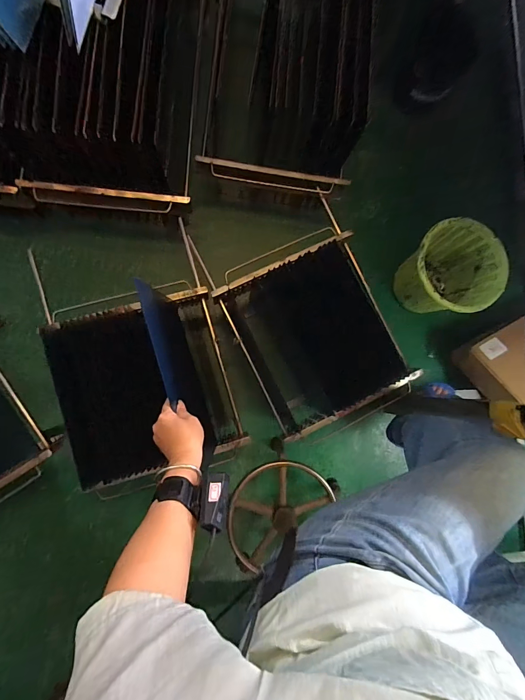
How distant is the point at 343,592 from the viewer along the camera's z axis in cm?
36.9

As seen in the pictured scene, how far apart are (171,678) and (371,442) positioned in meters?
1.059

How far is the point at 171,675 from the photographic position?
215mm

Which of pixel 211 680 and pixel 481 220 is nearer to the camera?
pixel 211 680

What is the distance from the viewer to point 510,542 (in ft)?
3.801

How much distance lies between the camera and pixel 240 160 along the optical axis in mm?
914

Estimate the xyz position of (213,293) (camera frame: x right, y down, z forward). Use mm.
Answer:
(-128, -148, 902)

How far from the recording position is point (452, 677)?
0.219 metres

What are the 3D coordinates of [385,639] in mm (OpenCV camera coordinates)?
(106, 249, 298)

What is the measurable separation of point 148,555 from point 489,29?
1.321 m

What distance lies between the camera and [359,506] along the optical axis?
18.94 inches

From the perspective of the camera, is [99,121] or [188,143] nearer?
[99,121]

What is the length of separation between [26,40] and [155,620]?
987mm

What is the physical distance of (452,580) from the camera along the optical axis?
42.9 centimetres

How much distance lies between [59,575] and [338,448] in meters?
0.898

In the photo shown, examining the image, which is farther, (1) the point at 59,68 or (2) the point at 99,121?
(2) the point at 99,121

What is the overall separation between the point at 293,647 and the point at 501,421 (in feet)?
1.763

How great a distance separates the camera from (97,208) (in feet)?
3.240

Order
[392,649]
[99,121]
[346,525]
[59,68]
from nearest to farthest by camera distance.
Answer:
[392,649]
[346,525]
[59,68]
[99,121]

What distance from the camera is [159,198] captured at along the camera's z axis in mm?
945

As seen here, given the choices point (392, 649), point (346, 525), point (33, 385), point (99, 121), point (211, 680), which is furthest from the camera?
point (33, 385)

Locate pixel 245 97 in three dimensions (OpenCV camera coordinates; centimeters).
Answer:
(-3.9, -59.9, 82.3)

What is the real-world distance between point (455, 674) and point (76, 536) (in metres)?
1.086
